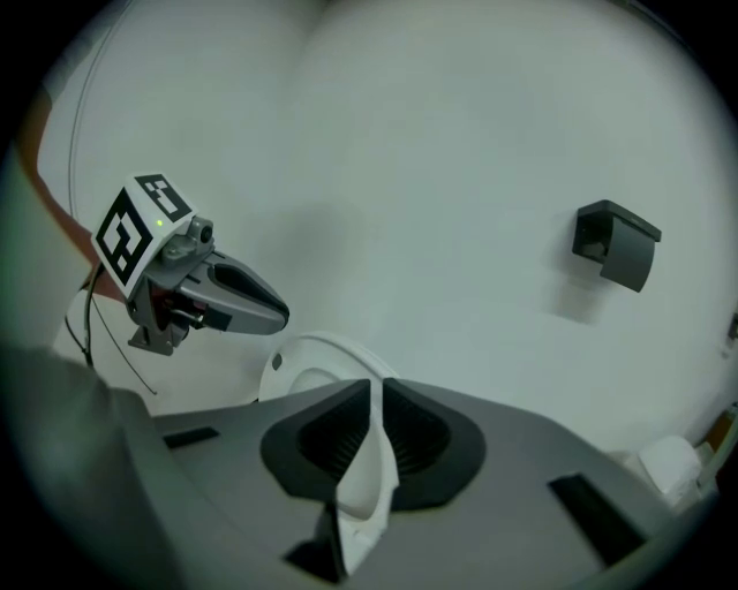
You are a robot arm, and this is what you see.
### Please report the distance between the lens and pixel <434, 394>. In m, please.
approximately 0.080m

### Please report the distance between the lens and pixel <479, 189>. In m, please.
approximately 0.313m

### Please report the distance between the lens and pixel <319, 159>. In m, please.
approximately 0.470m

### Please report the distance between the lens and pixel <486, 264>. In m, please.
approximately 0.346m

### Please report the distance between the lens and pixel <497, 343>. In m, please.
approximately 0.365m

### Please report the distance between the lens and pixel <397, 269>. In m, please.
approximately 0.445m

